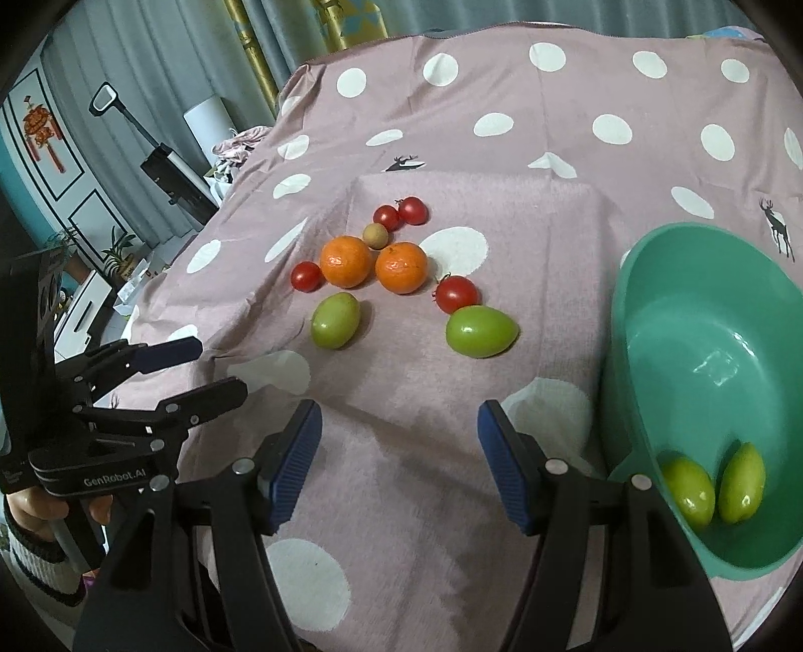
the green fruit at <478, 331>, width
Something like 4.3 cm.
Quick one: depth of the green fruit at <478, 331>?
I'd say 18.2 cm.
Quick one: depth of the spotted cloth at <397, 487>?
13.9 cm or so.
